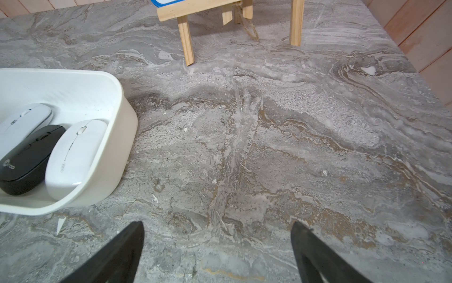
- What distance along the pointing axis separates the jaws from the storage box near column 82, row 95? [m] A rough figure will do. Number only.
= 0.19
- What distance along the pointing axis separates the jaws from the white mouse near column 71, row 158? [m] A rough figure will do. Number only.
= 0.11
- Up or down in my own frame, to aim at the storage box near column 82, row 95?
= up
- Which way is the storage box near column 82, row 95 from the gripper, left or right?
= left
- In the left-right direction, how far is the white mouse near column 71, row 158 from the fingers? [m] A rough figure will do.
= 0.19 left
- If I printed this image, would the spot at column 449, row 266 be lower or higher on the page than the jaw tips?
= lower
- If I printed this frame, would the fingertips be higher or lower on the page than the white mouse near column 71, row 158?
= lower
